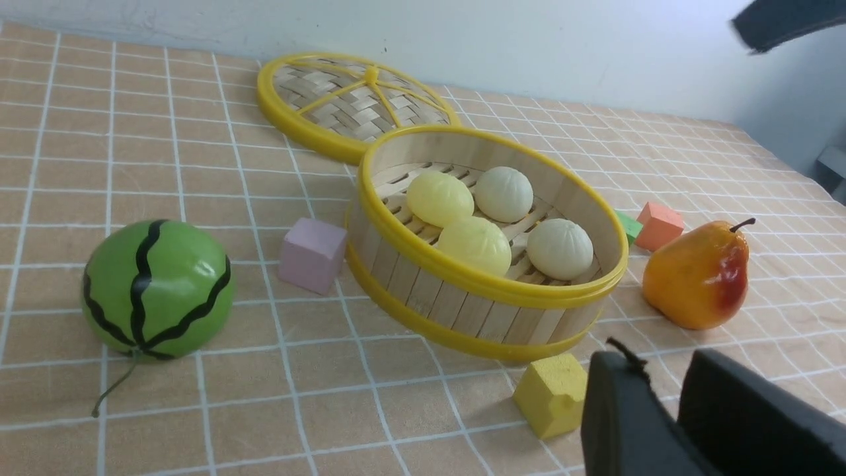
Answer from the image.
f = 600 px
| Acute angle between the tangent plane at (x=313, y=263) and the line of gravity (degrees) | 1 deg |
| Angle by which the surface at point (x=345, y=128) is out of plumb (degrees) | 76 deg |
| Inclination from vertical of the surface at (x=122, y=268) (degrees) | 54 deg |
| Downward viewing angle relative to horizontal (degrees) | 34 deg |
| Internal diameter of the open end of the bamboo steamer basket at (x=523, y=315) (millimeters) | 210 millimeters |
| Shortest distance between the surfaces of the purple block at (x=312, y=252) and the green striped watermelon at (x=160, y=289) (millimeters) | 69 millimeters |
